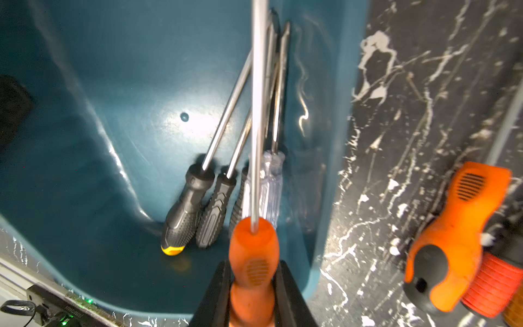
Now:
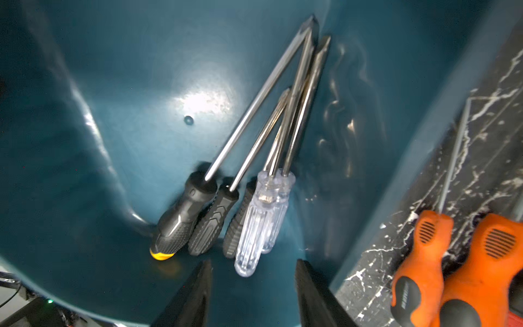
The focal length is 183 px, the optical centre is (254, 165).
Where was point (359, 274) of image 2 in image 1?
[351, 250]
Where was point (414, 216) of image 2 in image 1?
[393, 183]
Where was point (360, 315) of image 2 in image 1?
[360, 292]
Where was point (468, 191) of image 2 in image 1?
[440, 151]
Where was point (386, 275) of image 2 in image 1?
[378, 247]
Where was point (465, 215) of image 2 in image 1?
[442, 175]
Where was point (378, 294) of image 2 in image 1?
[373, 268]
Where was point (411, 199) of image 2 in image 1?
[387, 167]
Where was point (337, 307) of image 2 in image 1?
on the gripper
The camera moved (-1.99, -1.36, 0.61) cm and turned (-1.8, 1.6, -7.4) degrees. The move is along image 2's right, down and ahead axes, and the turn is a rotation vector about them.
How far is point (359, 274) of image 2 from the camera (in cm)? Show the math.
In image 1: (351, 250)
Lens distortion: small, but non-square pixels can throw off triangulation
Estimated depth ≈ 15.8 cm
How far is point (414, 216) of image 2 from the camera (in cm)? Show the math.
In image 1: (393, 183)
Lens distortion: small
Corrected for the turn = (393, 183) rotated by (1.8, -1.6, 7.4) degrees = (382, 194)
Parallax in x = 382 − 414 = -32 px
Pixels from centre = 382 − 254 = 128 px
Depth = (focal length × move right − pixels from centre × move ahead) ÷ parallax = (183 × (-1.99) − 128 × 0.61) ÷ (-32) = (-364.17 − 78.08) ÷ (-32) = -442.25 ÷ (-32) = 13.8 cm
